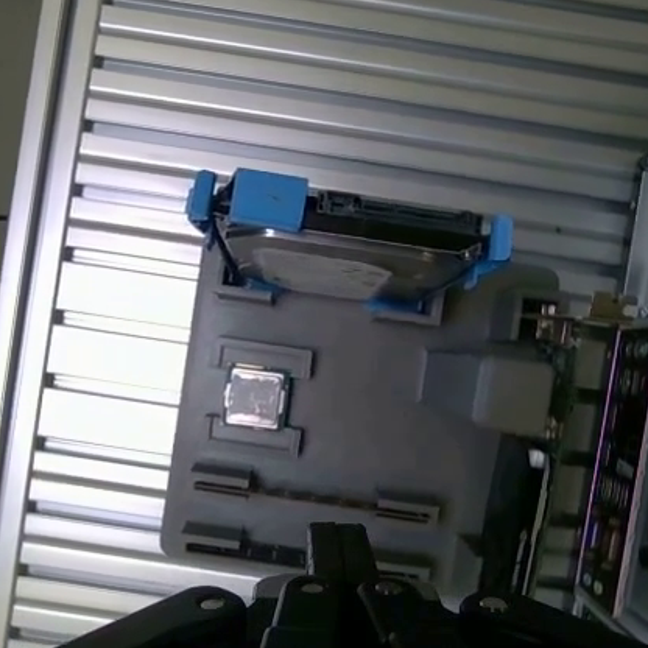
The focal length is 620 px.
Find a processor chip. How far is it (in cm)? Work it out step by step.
Position in the image: (254, 399)
Edges: (224, 393), (286, 402)
Size in pixels = sqrt((286 - 224)**2 + (402 - 393)**2) = 63 px
True size ~ 3.6 cm
Depth = focal length * true size / size in pixels = 620 * 3.6 / 63 = 35.4 cm
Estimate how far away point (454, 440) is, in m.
0.370
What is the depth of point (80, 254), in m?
0.379
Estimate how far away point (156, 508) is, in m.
0.378
